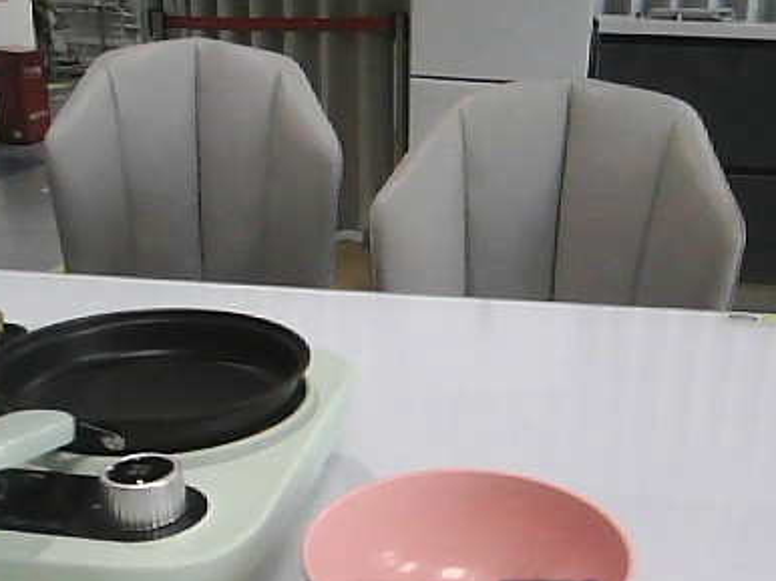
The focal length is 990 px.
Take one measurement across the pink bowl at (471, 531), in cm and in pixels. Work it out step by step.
True size: about 12.9 cm
Edge pixels: (302, 546), (633, 570)
Size in the image = sqrt((633 - 302)^2 + (570 - 546)^2) = 332 px
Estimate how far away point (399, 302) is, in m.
0.899
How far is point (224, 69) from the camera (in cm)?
176.0
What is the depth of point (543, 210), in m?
1.348
